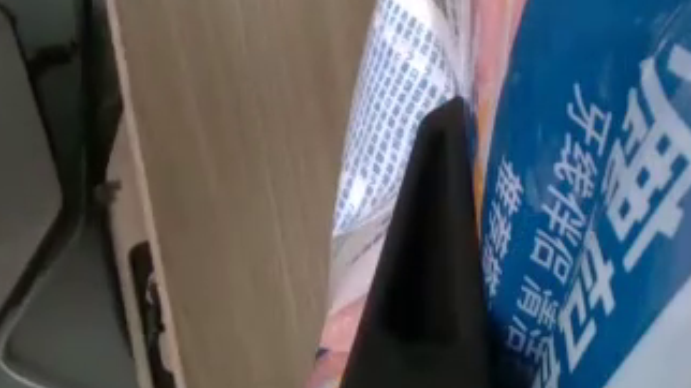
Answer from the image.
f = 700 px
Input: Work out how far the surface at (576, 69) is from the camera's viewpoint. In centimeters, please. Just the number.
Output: 7
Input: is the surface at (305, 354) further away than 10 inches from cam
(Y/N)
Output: Y.
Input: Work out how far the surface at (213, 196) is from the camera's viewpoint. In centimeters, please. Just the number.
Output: 39
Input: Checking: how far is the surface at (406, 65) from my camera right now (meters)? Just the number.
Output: 0.13
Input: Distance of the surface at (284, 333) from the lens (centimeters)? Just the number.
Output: 40
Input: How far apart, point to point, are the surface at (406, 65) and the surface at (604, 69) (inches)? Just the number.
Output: 3
